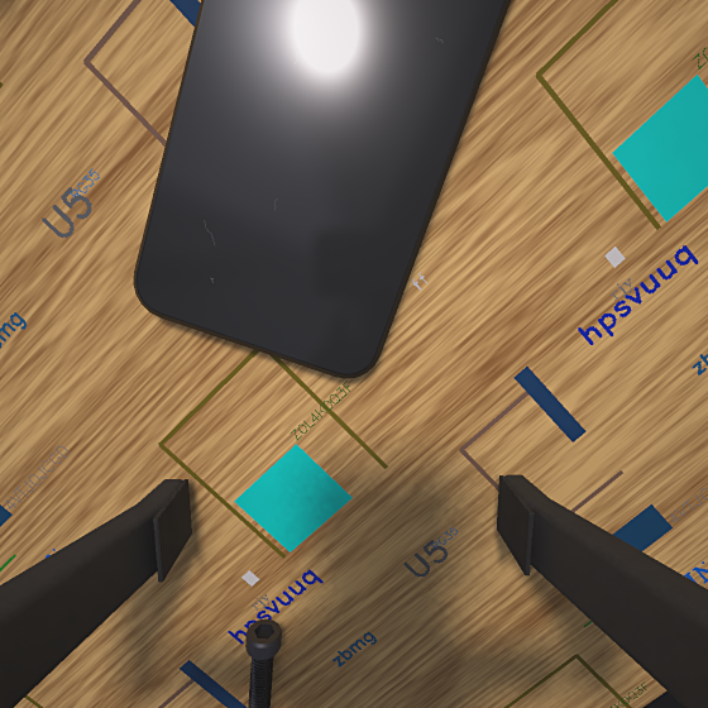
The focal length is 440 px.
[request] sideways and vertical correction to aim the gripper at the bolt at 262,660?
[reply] 2.9 centimeters to the left; 5.6 centimeters down.
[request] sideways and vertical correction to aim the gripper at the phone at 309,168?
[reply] 1.0 centimeters to the left; 10.5 centimeters up.
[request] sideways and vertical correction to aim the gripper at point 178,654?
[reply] 6.2 centimeters to the left; 6.3 centimeters down.
